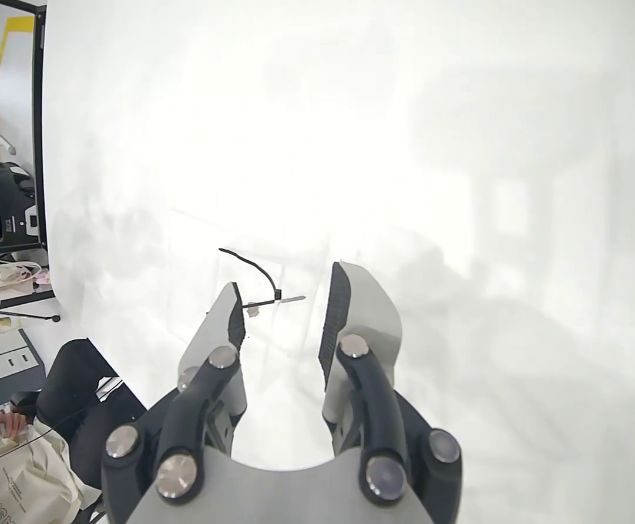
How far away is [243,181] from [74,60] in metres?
0.28

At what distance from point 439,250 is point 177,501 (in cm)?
14.1

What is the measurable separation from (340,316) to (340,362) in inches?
0.70

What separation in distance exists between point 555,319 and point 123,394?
1.00 metres

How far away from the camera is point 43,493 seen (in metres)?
0.72

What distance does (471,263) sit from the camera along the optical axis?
0.464 ft

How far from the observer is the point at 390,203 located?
155 mm

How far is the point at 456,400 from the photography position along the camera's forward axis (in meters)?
0.16

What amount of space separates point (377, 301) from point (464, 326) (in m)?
0.07

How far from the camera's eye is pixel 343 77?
6.06 inches

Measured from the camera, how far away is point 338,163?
6.46 inches

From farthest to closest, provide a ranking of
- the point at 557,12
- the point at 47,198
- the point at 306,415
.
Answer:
the point at 47,198 → the point at 306,415 → the point at 557,12

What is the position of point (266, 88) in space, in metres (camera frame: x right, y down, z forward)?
(-0.033, -0.111, 0.177)

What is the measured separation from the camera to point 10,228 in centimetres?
169.8

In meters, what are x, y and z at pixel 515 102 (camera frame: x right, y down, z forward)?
(0.085, -0.068, 0.121)

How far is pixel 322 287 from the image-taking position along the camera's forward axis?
184 mm

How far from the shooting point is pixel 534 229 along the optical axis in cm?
12.7

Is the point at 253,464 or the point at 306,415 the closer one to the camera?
the point at 306,415

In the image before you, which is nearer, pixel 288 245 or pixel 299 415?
pixel 288 245

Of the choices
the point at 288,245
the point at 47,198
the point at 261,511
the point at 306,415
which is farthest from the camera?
the point at 47,198

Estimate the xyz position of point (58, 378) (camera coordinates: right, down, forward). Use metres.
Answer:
(-0.785, 0.356, 0.766)

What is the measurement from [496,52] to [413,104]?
39 mm
